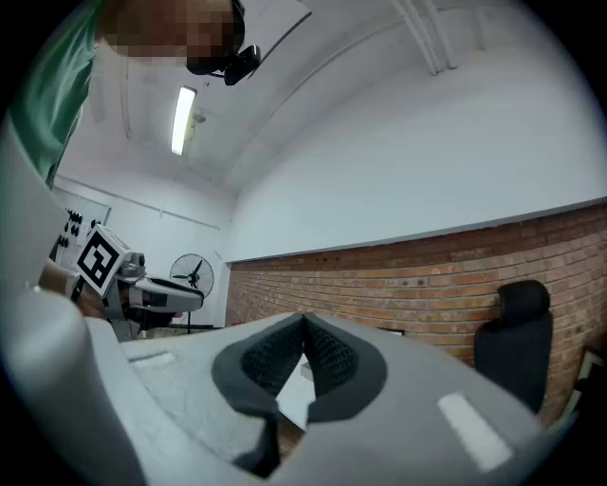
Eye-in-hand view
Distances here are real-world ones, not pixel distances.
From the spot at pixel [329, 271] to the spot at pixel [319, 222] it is 376 mm.
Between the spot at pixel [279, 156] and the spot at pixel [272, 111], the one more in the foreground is the spot at pixel [272, 111].
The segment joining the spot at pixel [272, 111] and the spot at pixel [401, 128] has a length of 1618 mm.
